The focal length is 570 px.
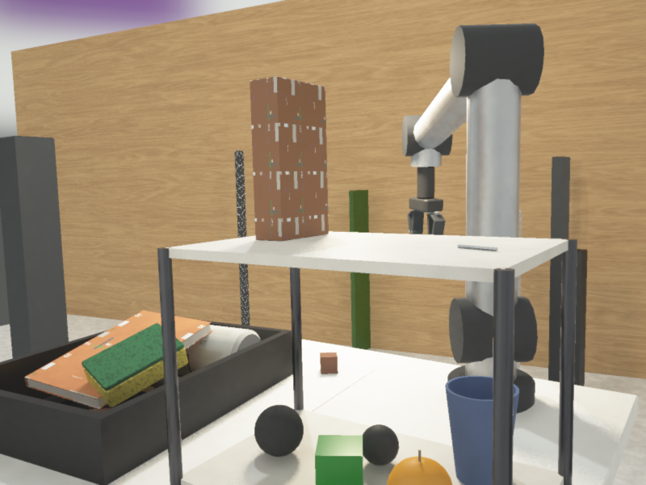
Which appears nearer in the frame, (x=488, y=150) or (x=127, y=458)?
(x=127, y=458)

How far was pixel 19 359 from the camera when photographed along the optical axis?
2.745 feet

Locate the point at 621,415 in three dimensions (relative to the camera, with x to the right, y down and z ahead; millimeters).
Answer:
(402, 232, 774)

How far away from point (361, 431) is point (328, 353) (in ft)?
0.892

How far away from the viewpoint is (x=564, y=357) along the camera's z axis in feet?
1.915

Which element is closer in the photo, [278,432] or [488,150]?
[278,432]

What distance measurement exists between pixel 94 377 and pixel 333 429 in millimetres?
310

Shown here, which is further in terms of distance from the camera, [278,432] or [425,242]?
[278,432]

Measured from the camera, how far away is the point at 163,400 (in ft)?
2.277

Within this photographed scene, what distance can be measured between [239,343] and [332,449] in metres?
0.345

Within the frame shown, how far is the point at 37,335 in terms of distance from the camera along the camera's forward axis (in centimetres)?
208.1

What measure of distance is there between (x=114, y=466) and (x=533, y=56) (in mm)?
702

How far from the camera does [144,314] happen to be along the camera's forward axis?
96.8cm

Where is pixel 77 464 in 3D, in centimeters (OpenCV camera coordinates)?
(-27.2, 24.5, 63.5)

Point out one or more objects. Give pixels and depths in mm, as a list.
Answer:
- cup [472, 427]: 564 mm
- block [339, 460]: 556 mm
- box [289, 158]: 631 mm
- ball [278, 430]: 632 mm

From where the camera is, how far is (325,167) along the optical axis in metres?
0.687

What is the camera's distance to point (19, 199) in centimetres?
201.0

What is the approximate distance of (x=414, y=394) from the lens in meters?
0.869
